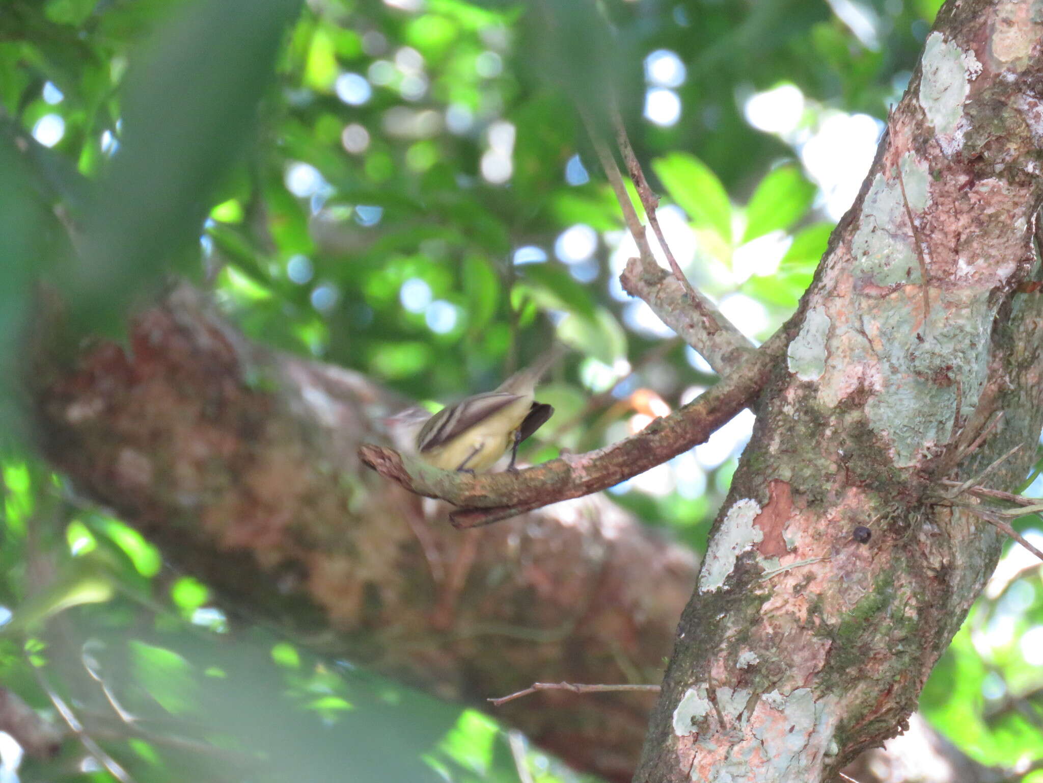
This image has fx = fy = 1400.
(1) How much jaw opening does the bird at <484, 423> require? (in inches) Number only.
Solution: 2.0
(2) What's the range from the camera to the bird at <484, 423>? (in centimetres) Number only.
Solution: 83.3
